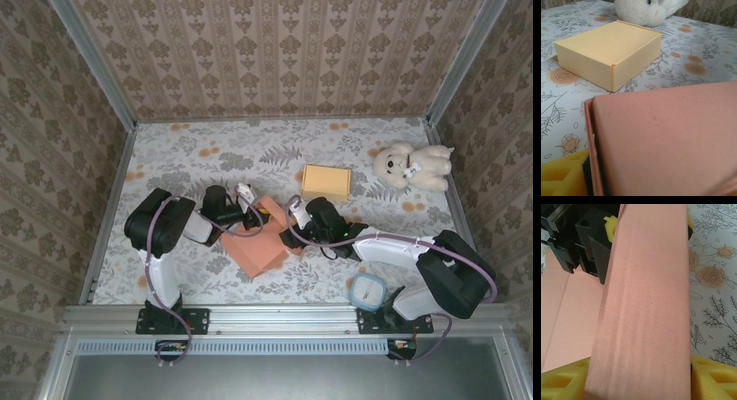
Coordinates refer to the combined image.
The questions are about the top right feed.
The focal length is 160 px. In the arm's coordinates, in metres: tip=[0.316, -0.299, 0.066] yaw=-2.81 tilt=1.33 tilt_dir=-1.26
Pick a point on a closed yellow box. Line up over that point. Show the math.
Closed yellow box: pixel (608, 51)
Where the gripper would land: (626, 190)
Error right in the picture ≈ -0.028 m
Error up in the picture ≈ 0.156 m
Picture right, in the arm's axes = (cos(yaw), sin(yaw)) = (cos(-2.81), sin(-2.81)) = (-0.946, -0.326)
Picture up, in the arm's axes = (-sin(yaw), cos(yaw)) = (0.326, -0.946)
Move = error right × picture right + error up × picture up = -0.028 × (-0.946, -0.326) + 0.156 × (0.326, -0.946) = (0.077, -0.138) m
Goal = tip + move = (0.316, -0.299) + (0.077, -0.138) = (0.393, -0.437) m
Distance to move = √(0.077² + (-0.138)²) = 0.158 m
Lined up before moving (within 0.02 m)? 0.158 ≥ 0.02, so no
